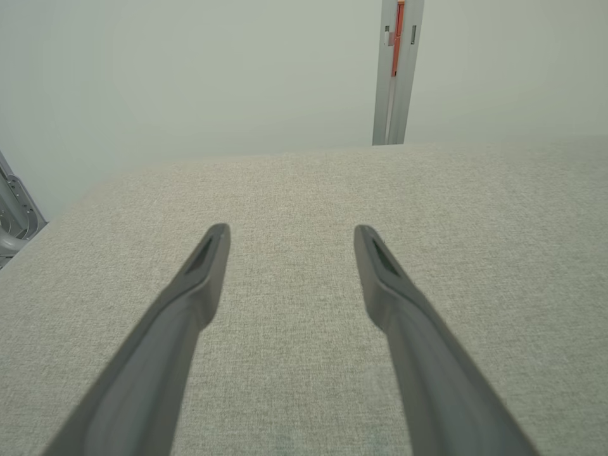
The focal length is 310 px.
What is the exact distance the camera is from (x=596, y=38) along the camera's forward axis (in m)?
0.643

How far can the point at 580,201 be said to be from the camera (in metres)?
0.312

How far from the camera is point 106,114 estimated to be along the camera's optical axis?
2.297 ft

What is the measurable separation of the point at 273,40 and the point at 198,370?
0.655m

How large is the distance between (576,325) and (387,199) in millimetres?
178

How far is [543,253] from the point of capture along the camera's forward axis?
0.847 feet

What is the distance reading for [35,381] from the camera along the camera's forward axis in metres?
0.193

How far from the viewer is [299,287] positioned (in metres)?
0.242

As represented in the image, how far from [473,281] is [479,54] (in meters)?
0.633

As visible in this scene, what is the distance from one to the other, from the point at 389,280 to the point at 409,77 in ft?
2.376

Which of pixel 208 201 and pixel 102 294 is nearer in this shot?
pixel 102 294

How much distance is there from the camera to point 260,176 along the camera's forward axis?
394 mm

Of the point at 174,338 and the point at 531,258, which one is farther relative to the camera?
the point at 531,258

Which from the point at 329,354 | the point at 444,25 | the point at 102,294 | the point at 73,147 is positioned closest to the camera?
the point at 329,354

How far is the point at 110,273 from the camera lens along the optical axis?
0.872 ft

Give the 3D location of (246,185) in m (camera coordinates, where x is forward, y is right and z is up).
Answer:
(0.374, -0.070, 0.052)

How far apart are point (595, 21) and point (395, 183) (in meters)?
0.676

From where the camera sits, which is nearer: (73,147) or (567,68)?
(567,68)

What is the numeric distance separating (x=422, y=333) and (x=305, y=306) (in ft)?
0.532

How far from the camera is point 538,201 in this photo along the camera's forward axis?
0.315m

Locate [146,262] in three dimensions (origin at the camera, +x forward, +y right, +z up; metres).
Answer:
(0.274, -0.144, -0.032)

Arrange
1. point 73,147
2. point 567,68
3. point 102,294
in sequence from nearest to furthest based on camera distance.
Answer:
1. point 102,294
2. point 567,68
3. point 73,147

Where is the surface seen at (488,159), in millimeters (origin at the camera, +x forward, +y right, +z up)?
(400, 232, 87)
